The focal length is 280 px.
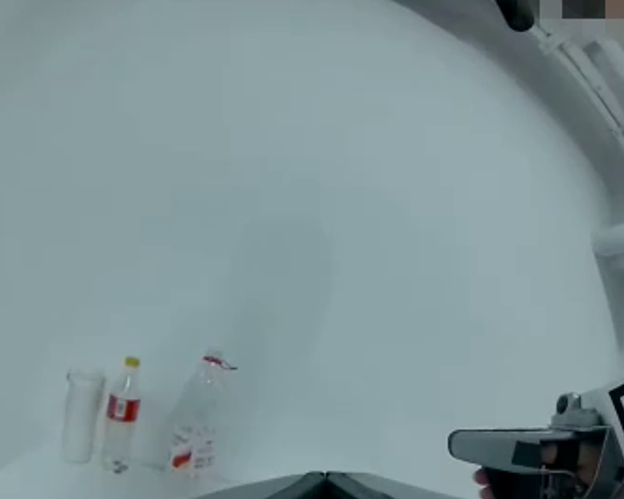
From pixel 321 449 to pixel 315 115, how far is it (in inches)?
35.08

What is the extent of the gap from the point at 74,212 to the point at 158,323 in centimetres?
33.3

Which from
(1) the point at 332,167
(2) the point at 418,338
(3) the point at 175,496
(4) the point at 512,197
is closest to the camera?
(3) the point at 175,496

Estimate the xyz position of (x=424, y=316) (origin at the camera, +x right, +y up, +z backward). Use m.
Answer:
(0.312, -0.173, -0.732)

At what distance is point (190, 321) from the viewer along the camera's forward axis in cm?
56.3

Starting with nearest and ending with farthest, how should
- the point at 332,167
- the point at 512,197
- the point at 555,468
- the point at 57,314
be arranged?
the point at 555,468, the point at 57,314, the point at 332,167, the point at 512,197

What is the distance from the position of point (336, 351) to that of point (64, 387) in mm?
620

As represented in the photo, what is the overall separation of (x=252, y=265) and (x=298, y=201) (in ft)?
0.66

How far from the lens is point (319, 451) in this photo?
1.802 ft

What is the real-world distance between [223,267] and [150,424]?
0.38m

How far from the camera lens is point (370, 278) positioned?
71.4cm

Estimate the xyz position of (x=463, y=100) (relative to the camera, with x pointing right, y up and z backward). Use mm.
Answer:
(598, 640, -1081)

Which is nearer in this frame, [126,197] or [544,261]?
[126,197]

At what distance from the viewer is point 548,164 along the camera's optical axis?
1.20 m

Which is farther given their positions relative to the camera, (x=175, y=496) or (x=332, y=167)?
(x=332, y=167)

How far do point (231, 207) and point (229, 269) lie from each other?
0.15 metres

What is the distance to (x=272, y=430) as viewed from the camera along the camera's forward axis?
0.54m

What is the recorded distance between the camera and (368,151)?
2.737 ft

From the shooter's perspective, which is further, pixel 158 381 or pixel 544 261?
pixel 544 261

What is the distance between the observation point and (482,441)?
16.0cm

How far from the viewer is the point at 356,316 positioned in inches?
26.51

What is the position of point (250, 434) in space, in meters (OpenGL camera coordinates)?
(-0.143, -0.397, -0.522)

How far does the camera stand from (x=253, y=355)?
57.9cm
